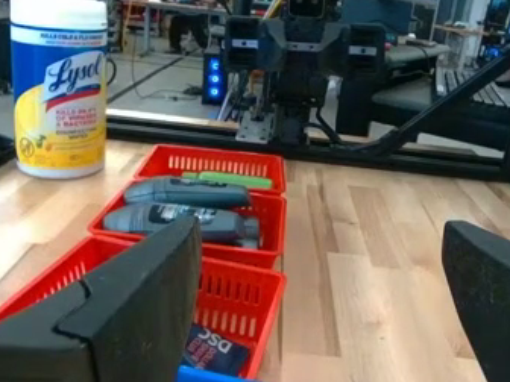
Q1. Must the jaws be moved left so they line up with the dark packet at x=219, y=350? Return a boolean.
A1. True

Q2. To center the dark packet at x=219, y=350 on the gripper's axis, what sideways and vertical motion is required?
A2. 5.1 centimetres left, 18.5 centimetres down.

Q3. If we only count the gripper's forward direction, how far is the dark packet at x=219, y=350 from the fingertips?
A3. 17.2 centimetres forward.

